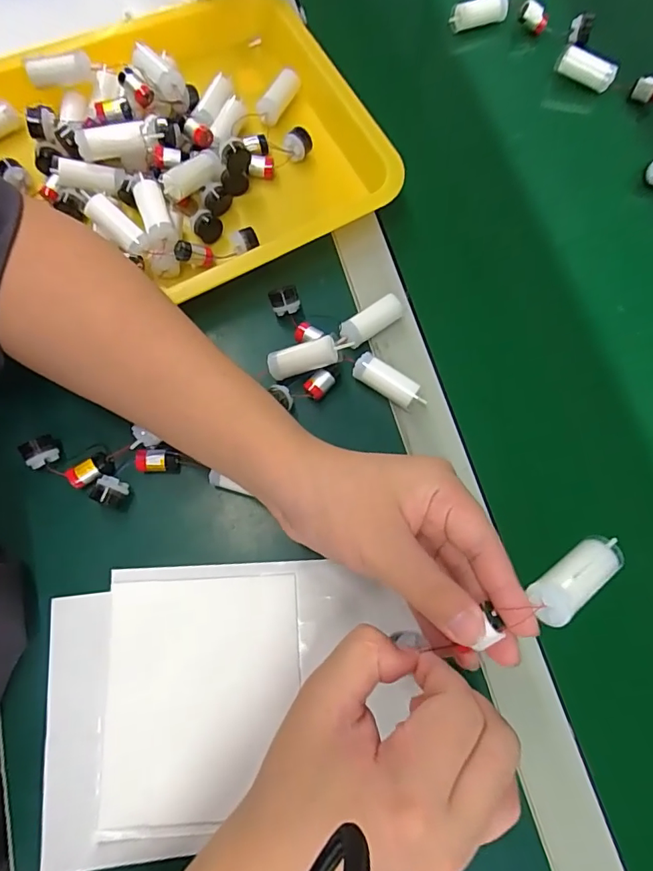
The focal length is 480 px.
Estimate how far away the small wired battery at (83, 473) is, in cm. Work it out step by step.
Endpoints: (68, 482), (107, 458)
Actual size ≈ 3.2 cm
Size in pixels = sqrt((107 - 68)^2 + (482 - 458)^2) = 46 px
Depth = focal length * actual size / size in pixels = 480 * 3.2 / 46 = 33.4 cm
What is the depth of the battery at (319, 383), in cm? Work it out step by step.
Endpoints: (331, 372), (307, 396)
Actual size ≈ 2.5 cm
Size in pixels = sqrt((331 - 307)^2 + (396 - 372)^2) = 34 px
Depth = focal length * actual size / size in pixels = 480 * 2.5 / 34 = 35.3 cm
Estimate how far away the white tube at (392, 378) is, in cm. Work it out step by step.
Endpoints: (355, 360), (425, 405)
Actual size ≈ 6.0 cm
Size in pixels = sqrt((425 - 355)^2 + (405 - 360)^2) = 83 px
Depth = focal length * actual size / size in pixels = 480 * 6.0 / 83 = 34.7 cm
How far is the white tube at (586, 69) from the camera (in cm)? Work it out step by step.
Endpoints: (561, 55), (613, 82)
Actual size ≈ 5.4 cm
Size in pixels = sqrt((613 - 561)^2 + (82 - 55)^2) = 59 px
Depth = focal length * actual size / size in pixels = 480 * 5.4 / 59 = 43.9 cm
